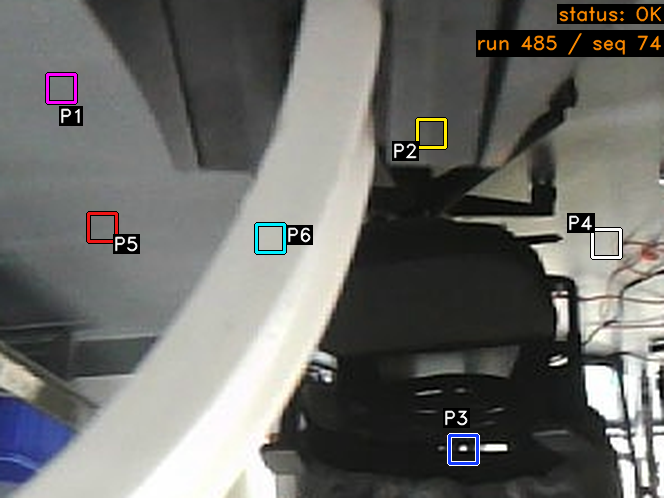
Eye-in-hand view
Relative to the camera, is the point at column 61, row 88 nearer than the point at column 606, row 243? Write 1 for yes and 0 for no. 1
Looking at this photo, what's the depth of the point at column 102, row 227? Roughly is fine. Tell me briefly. It's roughly 9 feet from the lens.
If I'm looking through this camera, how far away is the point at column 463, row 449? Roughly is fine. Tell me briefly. The point at column 463, row 449 sits about 7 feet away.
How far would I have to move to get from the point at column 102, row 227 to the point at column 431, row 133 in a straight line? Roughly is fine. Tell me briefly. They're about 8 feet apart.
